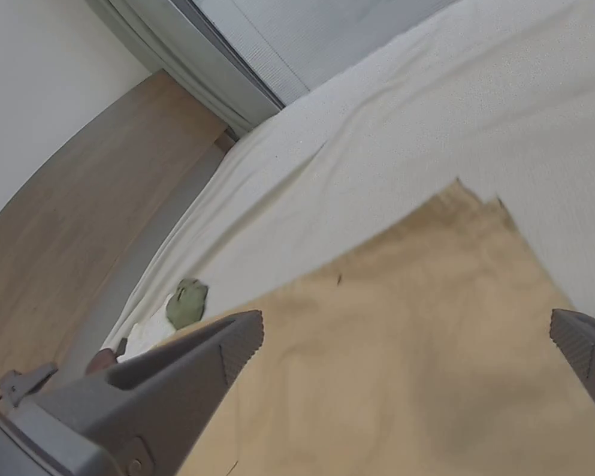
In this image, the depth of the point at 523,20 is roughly 11.1 inches.
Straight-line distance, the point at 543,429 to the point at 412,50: 26.0 inches.
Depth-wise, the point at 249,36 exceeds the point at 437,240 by 34.7 inches.
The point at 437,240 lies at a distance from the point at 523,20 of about 14.7 inches.
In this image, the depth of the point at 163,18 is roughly 39.1 inches.
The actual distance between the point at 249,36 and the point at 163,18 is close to 13.4 inches.
